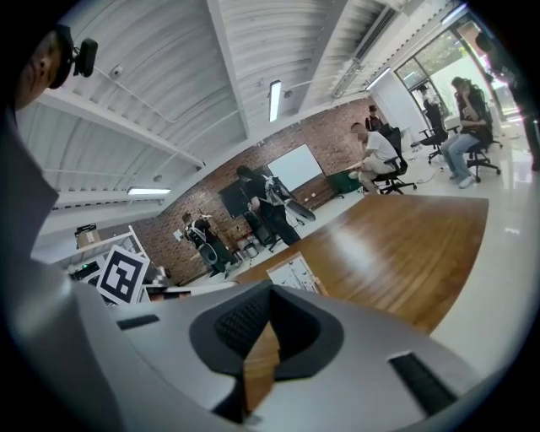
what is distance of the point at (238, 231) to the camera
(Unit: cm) 328.8 centimetres or so.
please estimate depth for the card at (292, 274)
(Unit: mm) 270 millimetres, roughly.
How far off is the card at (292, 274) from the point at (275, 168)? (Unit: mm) Estimated: 3096 millimetres.
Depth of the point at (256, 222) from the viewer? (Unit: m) Somewhere near 3.146 metres.
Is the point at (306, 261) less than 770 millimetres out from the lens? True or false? true
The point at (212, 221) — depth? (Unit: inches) Around 137.6 inches.
